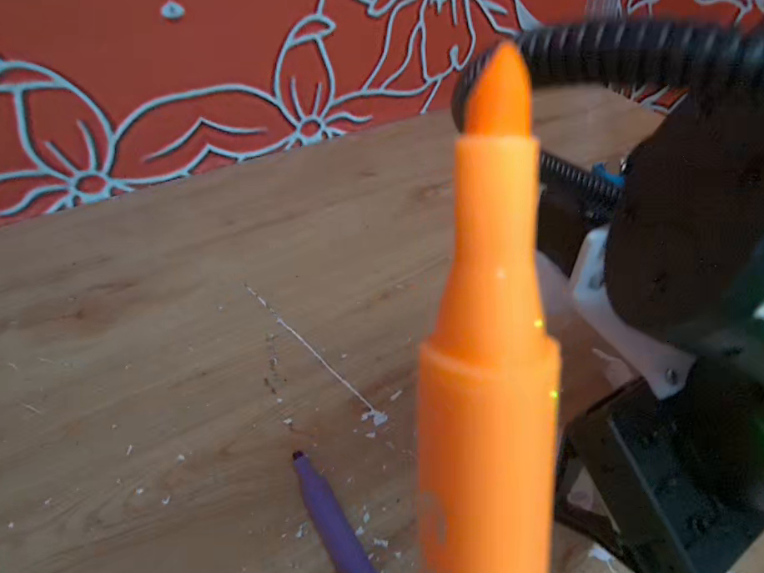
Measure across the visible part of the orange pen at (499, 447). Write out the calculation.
Actual size ≈ 1.5 cm
Edge pixels: (418, 443), (553, 450)
Apparent size = √((553 − 418)² + (450 − 443)²) = 135 px
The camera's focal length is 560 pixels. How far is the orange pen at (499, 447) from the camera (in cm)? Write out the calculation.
Depth = focal length × actual size / apparent size = 560 × 1.5 / 135 = 6.2 cm
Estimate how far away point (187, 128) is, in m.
0.555
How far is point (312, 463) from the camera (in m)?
0.341
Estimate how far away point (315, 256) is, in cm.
48.7
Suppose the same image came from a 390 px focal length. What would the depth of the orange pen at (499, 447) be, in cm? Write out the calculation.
Depth = focal length × actual size / apparent size = 390 × 1.5 / 135 = 4.3 cm
